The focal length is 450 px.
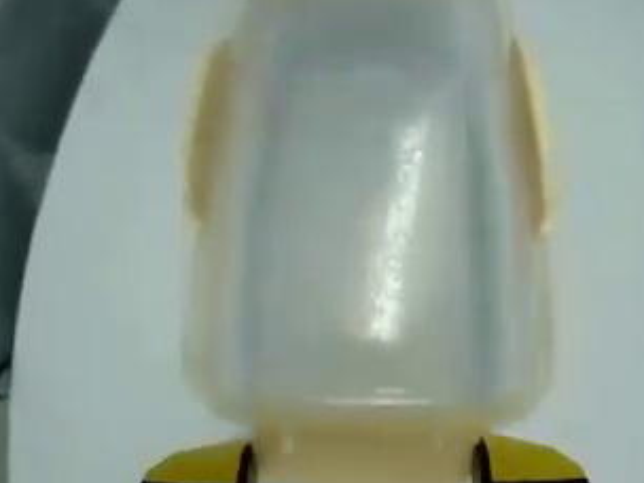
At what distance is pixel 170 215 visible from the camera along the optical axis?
0.721ft

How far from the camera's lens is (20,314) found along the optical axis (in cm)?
21.6

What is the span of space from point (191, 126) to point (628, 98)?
0.251 meters

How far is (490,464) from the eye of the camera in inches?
3.41

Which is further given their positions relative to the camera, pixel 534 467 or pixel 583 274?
pixel 583 274

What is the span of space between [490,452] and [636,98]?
0.751ft

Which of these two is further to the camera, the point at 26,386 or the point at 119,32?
the point at 119,32

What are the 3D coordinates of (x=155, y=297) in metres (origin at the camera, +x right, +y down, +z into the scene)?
(-0.082, 0.028, 0.209)

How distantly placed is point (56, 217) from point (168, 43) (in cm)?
12.7

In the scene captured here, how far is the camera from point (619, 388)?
16.9cm

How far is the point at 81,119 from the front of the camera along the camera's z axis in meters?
0.246

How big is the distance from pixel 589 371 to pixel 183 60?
278 mm

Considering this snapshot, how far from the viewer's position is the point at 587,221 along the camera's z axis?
0.193m

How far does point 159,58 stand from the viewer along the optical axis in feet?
0.822

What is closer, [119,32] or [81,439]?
[81,439]

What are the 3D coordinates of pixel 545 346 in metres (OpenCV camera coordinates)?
(0.100, 0.048, 0.180)

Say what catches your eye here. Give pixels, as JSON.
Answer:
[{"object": "container", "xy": [371, 206]}]

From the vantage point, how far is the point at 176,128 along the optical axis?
233 mm
